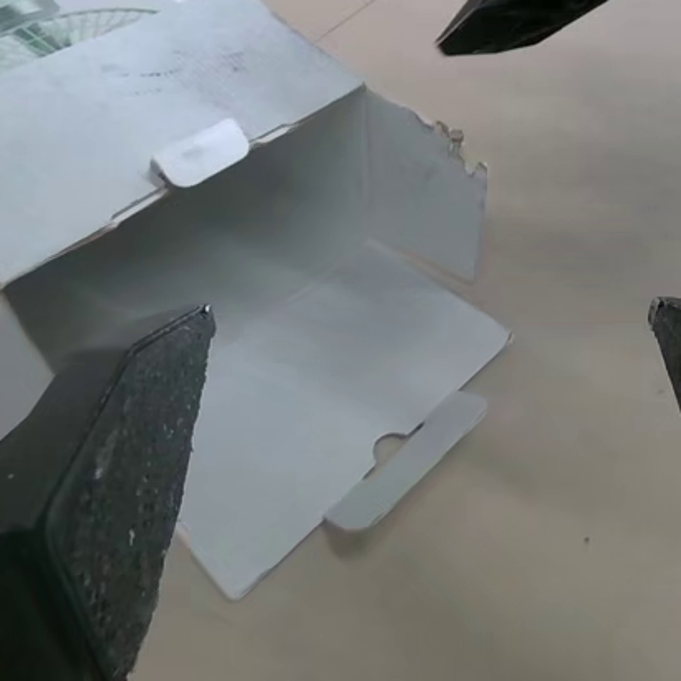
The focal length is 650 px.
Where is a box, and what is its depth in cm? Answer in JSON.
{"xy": [188, 158], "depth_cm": 21.2}
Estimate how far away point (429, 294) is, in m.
0.284
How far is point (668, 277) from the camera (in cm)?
29.1
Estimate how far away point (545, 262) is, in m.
0.297
